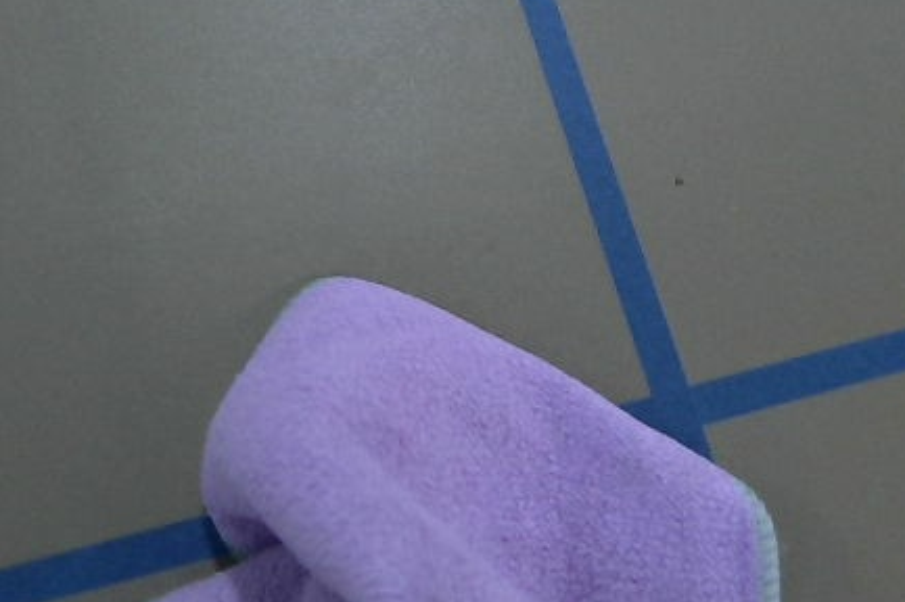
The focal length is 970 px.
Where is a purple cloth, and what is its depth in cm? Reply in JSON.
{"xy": [412, 485], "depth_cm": 19.9}
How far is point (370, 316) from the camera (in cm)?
22.4
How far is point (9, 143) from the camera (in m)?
0.262
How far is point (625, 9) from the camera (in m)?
0.276
